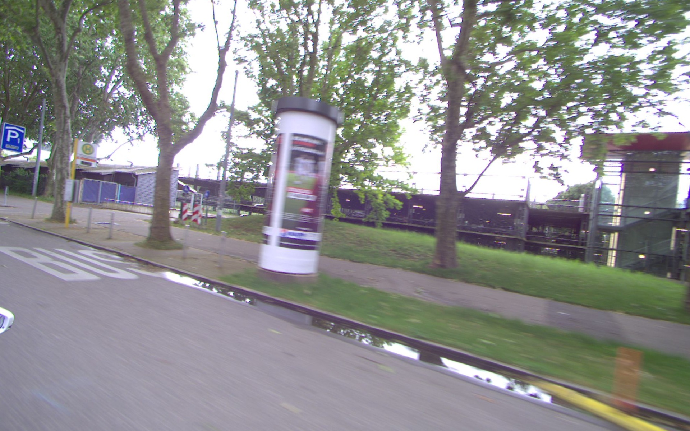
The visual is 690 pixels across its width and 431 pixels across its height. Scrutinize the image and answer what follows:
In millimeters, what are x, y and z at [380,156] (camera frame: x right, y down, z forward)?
(2298, -4409, 23730)

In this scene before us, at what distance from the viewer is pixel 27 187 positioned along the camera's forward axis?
36477 millimetres

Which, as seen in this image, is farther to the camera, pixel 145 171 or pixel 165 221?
pixel 145 171

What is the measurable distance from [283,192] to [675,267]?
27.6 m

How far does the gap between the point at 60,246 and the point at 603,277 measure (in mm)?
19742

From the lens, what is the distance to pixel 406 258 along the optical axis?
628 inches

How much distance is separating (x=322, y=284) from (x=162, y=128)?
7.98 m

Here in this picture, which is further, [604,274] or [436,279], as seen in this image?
[604,274]

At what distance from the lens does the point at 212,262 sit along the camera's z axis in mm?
9960

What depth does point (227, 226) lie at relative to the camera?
22.4 metres

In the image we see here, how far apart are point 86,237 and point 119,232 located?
8.81 ft

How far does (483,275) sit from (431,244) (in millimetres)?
6475

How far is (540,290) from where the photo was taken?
11361 mm

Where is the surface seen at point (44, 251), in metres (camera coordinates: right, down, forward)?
(-7.37, 0.61, 8.66)

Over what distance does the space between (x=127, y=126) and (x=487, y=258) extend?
4011 centimetres

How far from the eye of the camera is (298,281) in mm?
8031

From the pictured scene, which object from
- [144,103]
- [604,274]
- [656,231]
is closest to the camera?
[144,103]

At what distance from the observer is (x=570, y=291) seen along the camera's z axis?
1163cm

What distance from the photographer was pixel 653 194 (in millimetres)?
25091

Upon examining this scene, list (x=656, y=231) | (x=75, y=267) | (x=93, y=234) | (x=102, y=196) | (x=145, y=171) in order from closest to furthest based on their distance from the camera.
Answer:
(x=75, y=267)
(x=93, y=234)
(x=656, y=231)
(x=102, y=196)
(x=145, y=171)

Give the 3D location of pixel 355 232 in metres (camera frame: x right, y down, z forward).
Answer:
(0.56, 0.45, 21.26)

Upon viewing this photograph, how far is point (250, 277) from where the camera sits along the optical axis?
809cm

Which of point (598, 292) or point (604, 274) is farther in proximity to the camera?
point (604, 274)
